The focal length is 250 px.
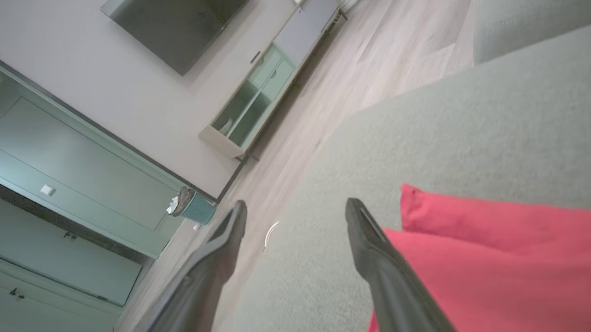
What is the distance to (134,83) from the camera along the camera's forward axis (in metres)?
1.950

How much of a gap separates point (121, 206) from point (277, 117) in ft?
5.833

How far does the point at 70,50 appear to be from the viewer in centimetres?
175.4

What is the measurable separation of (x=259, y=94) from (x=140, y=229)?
180.5cm

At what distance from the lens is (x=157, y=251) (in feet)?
8.200

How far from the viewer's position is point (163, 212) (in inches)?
99.72

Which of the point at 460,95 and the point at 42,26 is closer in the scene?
the point at 460,95

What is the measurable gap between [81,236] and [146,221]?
2.966ft

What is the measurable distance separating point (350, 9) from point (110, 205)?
3384mm

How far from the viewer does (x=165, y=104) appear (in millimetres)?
2052

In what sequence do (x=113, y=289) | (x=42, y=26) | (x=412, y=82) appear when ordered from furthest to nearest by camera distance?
(x=113, y=289) > (x=42, y=26) > (x=412, y=82)

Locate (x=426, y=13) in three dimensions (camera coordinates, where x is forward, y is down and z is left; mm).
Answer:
(1404, -835, -716)

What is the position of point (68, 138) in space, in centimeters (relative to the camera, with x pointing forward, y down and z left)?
(217.1, -25.5, 204.7)

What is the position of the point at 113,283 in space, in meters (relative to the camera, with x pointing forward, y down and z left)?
(2.650, 1.342, 2.089)

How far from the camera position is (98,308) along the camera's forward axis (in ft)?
7.946

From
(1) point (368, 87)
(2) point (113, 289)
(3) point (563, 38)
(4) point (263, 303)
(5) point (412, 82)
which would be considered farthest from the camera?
(2) point (113, 289)

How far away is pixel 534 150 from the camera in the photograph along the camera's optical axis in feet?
0.603

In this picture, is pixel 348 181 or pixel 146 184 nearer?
pixel 348 181

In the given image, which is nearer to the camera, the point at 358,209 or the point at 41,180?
the point at 358,209

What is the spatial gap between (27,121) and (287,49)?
2.360 m

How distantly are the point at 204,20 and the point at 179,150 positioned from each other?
3.795ft

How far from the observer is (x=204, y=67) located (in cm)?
225.4

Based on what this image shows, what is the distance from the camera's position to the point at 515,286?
11.0cm
